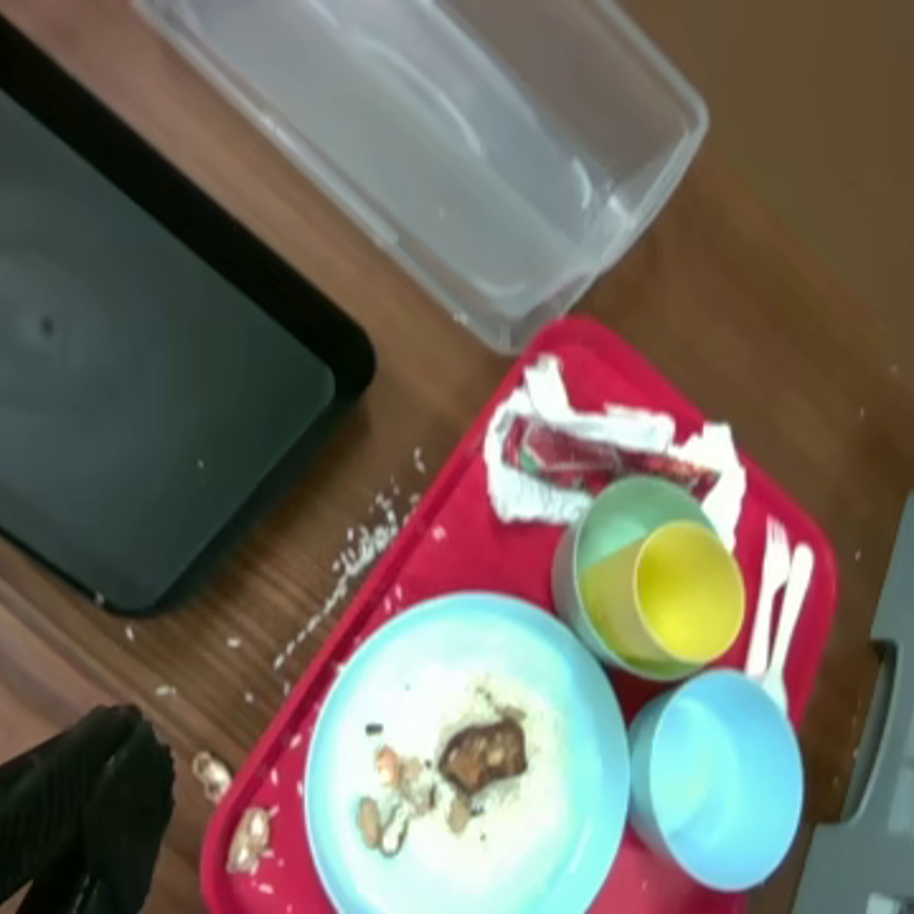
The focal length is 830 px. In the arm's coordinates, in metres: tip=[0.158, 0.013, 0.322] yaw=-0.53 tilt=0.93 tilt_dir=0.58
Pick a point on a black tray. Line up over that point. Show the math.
Black tray: at (21, 305)
Going straight down, the gripper lands at: (164, 748)
Error right in the picture ≈ -0.095 m
Error up in the picture ≈ 0.196 m
Picture right, in the arm's axes = (cos(yaw), sin(yaw)) = (cos(-0.53), sin(-0.53)) = (0.863, -0.506)
Picture up, in the arm's axes = (-sin(yaw), cos(yaw)) = (0.506, 0.863)
Move = error right × picture right + error up × picture up = -0.095 × (0.863, -0.506) + 0.196 × (0.506, 0.863) = (0.017, 0.217) m
Goal = tip + move = (0.158, 0.013) + (0.017, 0.217) = (0.175, 0.230) m
Distance to move = √(0.017² + 0.217²) = 0.218 m
Lined up before moving (within 0.02 m)? 0.218 ≥ 0.02, so no
